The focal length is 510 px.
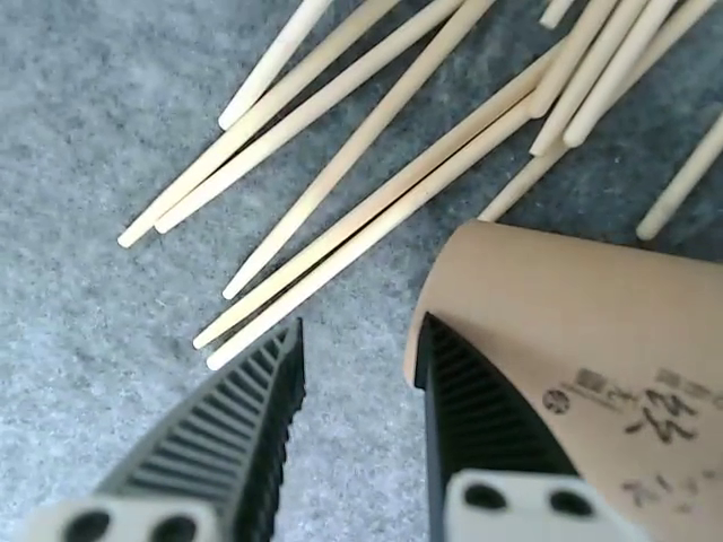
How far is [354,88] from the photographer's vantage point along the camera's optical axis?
0.13m

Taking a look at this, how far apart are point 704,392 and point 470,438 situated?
0.05 m

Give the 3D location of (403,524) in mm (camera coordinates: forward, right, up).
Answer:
(212, 22, -106)

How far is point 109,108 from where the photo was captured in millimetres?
140

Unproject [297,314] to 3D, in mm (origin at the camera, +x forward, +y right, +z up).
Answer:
(165, -17, -15)

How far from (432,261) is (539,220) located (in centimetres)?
3.4

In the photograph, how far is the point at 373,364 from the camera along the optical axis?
0.575ft

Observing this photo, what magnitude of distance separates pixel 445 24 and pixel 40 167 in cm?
11.8

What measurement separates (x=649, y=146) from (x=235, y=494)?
0.14 meters

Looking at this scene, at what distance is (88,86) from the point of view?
0.14 meters

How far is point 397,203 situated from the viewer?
146mm

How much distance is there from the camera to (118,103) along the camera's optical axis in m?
0.14

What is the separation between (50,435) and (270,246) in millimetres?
117

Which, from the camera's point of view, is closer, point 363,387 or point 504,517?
point 504,517

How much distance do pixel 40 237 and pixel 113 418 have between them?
7.0 cm

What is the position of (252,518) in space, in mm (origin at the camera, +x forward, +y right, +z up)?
(82, -16, -40)

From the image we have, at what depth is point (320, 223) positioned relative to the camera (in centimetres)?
15.2

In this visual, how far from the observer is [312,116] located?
13.6 centimetres

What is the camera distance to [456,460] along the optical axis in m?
0.09

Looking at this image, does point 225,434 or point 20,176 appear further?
point 20,176
